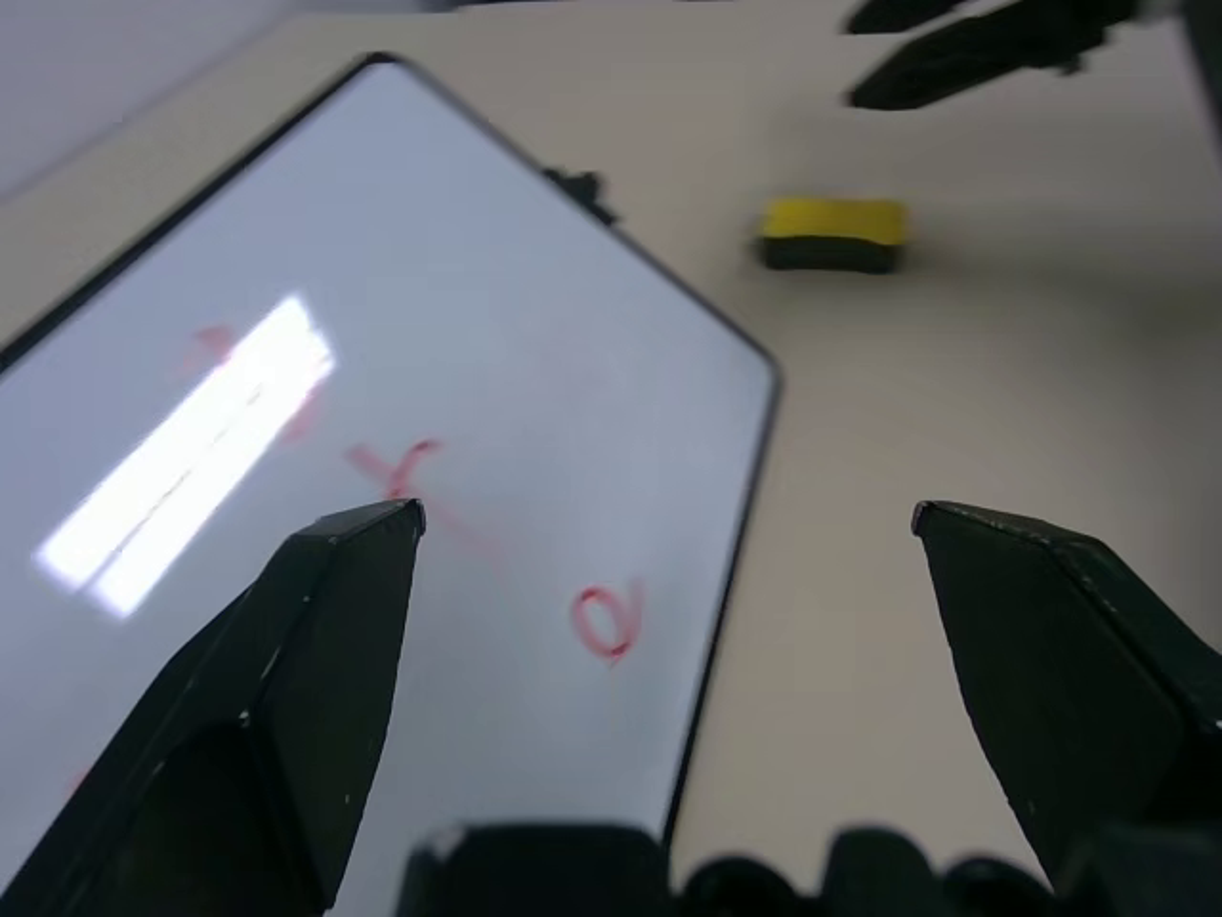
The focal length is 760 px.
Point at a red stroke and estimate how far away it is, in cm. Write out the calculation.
Location: (625, 616)
Endpoints: (607, 589), (607, 660)
Apparent size = 660 − 589 = 71 px
Physical size ≈ 2.3 cm
Depth = focal length × physical size / apparent size = 760 × 2.3 / 71 = 24.6 cm
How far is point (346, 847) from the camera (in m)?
0.074
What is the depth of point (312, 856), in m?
0.065
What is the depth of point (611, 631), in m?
0.252
